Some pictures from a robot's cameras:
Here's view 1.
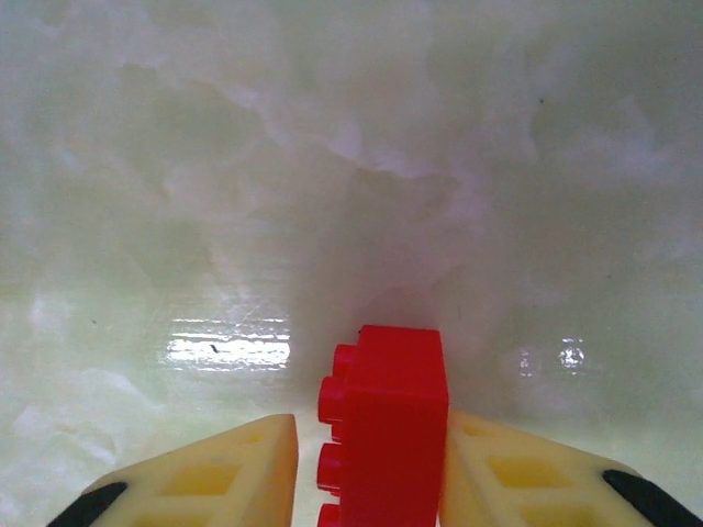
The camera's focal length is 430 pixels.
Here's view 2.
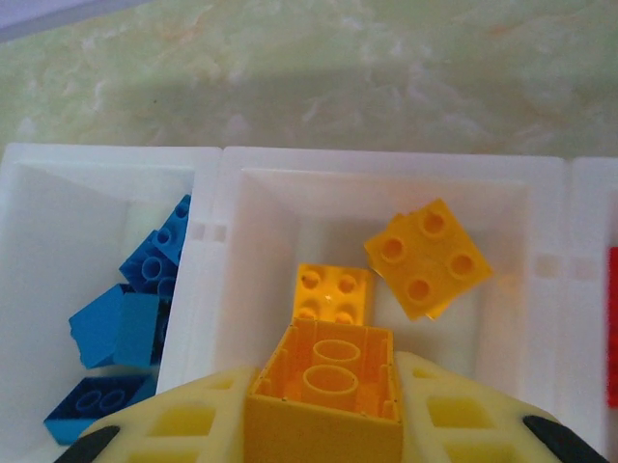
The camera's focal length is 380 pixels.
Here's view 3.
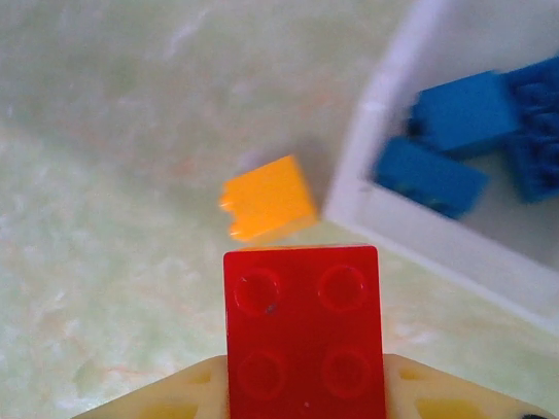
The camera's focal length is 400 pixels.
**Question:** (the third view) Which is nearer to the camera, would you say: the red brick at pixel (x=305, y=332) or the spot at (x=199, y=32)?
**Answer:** red brick at pixel (x=305, y=332)

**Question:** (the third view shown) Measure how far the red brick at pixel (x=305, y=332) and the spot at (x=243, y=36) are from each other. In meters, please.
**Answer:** 0.224

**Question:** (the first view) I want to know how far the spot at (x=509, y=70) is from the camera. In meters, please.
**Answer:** 0.089

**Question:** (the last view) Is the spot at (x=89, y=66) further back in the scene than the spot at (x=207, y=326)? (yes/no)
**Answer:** Yes

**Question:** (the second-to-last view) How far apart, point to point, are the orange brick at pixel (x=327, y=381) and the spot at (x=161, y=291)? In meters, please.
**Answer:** 0.155

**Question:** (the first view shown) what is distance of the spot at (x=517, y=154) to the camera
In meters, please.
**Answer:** 0.093

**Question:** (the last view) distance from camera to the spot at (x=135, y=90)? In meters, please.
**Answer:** 0.260

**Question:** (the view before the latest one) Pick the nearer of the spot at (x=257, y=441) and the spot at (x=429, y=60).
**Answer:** spot at (x=257, y=441)

